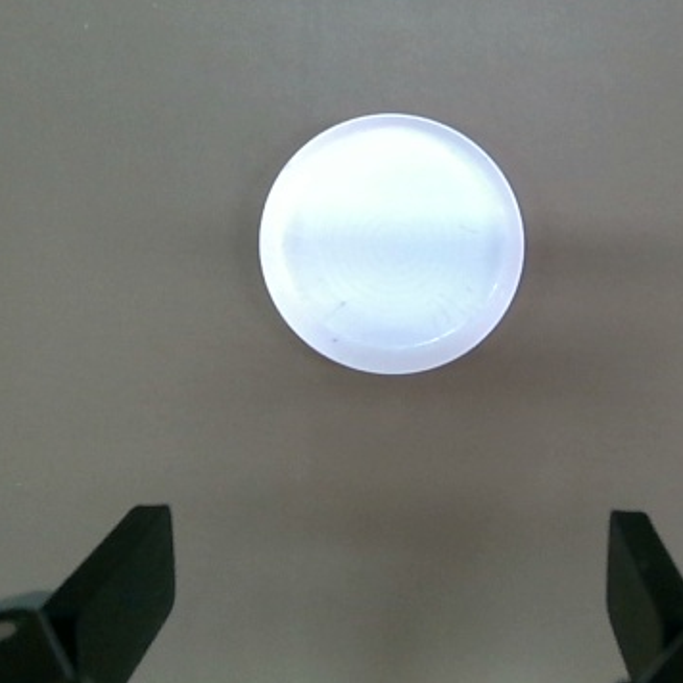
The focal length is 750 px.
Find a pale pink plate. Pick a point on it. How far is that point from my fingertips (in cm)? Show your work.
Where the fingertips would meet: at (397, 528), depth: about 16.4 cm
Pale pink plate: at (392, 240), depth: about 52.8 cm
Forward = object depth - fingertip depth = 52.8 - 16.4 = 36.4 cm
Right of the fingertips: about -2.7 cm
Down from the fingertips: about -7.2 cm
Distance = sqrt(forward^2 + right^2 + down^2) = sqrt(36.4^2 + (-2.7)^2 + (-7.2)^2) = 37.2 cm
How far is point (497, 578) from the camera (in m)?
0.58
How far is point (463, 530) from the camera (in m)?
0.57
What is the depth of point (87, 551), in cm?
57.4
